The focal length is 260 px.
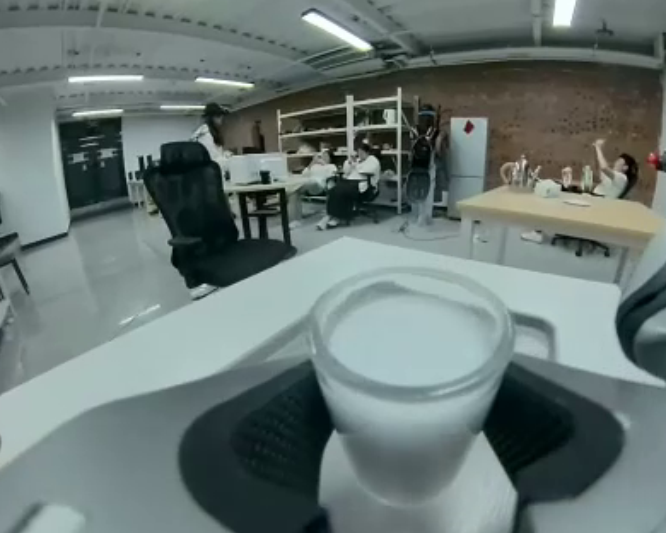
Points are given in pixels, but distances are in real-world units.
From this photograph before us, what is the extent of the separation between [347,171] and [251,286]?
3.092 metres

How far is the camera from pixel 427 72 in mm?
3044

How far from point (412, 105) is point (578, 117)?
2425 mm

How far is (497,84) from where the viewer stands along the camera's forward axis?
8.135ft

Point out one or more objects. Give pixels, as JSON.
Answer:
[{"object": "cup", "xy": [414, 349]}]

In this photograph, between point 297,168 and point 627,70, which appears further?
point 297,168

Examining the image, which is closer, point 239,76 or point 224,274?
point 224,274

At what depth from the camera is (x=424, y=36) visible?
257.5 cm

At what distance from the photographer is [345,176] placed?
3233 millimetres

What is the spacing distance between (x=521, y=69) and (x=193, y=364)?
4.175m

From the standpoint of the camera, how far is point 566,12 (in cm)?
93.9

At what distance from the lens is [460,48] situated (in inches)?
105.69

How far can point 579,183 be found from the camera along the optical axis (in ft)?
6.571

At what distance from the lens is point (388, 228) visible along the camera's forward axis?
3.089 metres

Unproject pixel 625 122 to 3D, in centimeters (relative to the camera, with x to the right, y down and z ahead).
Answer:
(351.3, -175.9, 152.8)

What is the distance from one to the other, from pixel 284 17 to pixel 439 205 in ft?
10.821

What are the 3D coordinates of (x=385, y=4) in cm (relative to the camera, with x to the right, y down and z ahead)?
(35.6, -285.6, 196.7)
